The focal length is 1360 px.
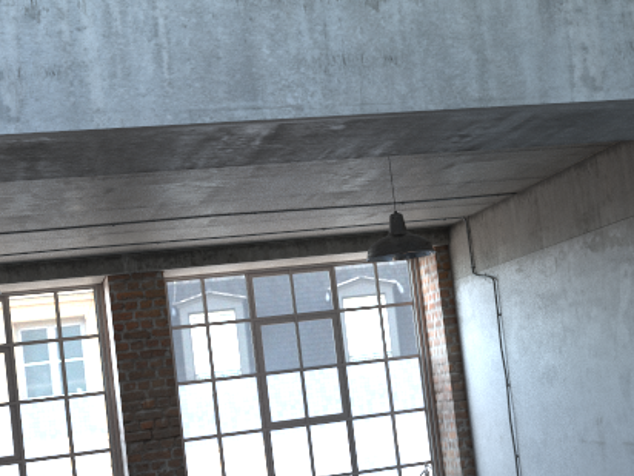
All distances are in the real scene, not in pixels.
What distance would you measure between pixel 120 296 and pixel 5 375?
5.04ft

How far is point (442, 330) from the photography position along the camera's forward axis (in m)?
14.7

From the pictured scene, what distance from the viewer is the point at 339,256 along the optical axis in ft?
48.2

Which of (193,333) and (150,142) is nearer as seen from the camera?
(150,142)

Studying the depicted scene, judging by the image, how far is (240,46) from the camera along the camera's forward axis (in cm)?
596

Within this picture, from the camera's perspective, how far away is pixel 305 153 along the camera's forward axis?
22.4 feet

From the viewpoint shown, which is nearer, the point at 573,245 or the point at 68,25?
the point at 68,25

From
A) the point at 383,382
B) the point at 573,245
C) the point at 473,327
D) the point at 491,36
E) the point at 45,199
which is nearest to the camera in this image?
the point at 491,36

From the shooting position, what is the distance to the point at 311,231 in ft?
45.6

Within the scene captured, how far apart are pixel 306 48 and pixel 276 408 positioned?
30.7 ft

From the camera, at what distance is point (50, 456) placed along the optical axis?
14.4m

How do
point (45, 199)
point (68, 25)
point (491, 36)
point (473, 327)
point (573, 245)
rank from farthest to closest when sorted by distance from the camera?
point (473, 327) → point (573, 245) → point (45, 199) → point (491, 36) → point (68, 25)

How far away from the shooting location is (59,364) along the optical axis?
14.6 metres

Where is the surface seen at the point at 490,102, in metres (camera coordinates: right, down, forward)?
(0.78, -0.61, 6.16)

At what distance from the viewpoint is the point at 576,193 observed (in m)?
11.2

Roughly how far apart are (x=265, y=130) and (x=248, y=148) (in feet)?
1.35

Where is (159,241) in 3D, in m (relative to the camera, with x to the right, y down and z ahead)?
(-1.49, 0.04, 13.31)

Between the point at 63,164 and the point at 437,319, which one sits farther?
the point at 437,319

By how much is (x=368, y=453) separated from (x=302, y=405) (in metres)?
0.91

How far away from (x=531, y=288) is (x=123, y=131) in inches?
282

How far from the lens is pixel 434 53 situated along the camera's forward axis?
614 centimetres

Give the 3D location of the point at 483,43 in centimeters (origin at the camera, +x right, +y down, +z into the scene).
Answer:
(76, -88, 619)

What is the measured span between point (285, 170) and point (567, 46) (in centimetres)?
407
